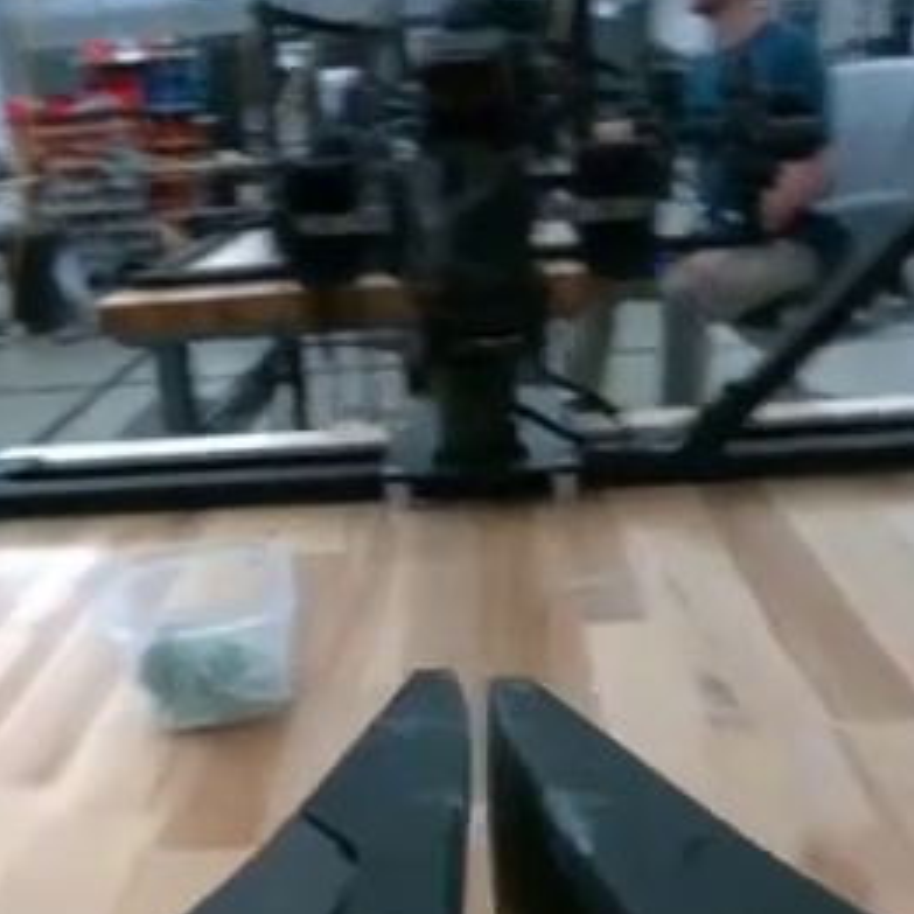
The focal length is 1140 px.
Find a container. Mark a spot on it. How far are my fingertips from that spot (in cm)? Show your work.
Where the fingertips would meet: pixel (489, 738), depth ≈ 11.0 cm
Container: pixel (222, 621), depth ≈ 52.4 cm
Ahead = object depth − fingertip depth = 52.4 − 11.0 = 41.4 cm
Right of the fingertips ≈ -8.5 cm
Down from the fingertips ≈ 1.8 cm
Total distance = √(ahead² + right² + down²) = √(41.4² + (-8.5)² + 1.8²) = 42.3 cm
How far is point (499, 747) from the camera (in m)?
0.092
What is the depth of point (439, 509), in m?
0.734
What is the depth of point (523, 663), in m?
0.528
